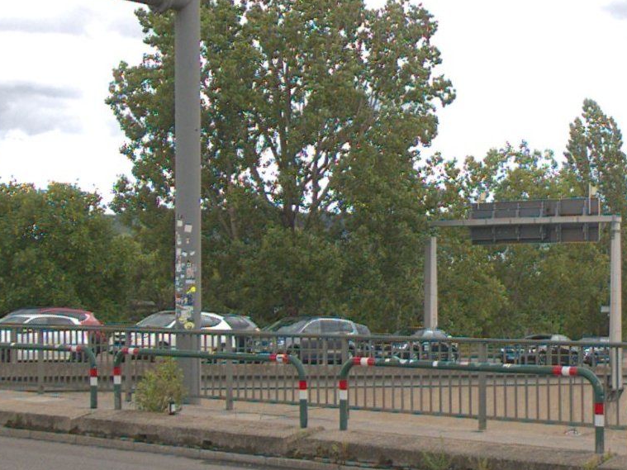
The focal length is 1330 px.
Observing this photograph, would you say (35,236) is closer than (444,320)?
Yes

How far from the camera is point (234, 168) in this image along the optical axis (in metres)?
65.0

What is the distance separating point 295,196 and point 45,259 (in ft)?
49.3

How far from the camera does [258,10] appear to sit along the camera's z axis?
71.7 m

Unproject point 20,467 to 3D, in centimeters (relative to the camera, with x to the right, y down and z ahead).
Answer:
(-289, 220, 1343)

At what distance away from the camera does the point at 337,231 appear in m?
66.8

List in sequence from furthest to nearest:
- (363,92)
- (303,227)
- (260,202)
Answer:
(303,227) > (363,92) > (260,202)

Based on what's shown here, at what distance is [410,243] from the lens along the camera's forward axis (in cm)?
6360

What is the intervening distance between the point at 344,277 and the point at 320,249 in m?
2.30

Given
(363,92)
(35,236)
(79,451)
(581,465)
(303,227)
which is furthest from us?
(303,227)

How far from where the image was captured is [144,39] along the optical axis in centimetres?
6872

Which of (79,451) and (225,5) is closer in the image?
(79,451)

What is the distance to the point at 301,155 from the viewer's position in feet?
238

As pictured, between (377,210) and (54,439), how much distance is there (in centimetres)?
4841

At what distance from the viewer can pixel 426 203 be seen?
64.7 meters

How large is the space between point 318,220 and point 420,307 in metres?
12.2

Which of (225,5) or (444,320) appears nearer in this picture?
(225,5)

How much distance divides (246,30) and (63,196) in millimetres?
16720

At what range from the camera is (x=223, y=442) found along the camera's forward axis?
13.7 metres

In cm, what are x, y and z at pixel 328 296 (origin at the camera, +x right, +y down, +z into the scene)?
(70, 269, 6203)

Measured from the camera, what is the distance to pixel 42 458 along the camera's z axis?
561 inches

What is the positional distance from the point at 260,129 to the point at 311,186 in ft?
20.4

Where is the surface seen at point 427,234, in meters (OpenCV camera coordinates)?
(5.75, -0.03, 67.09)
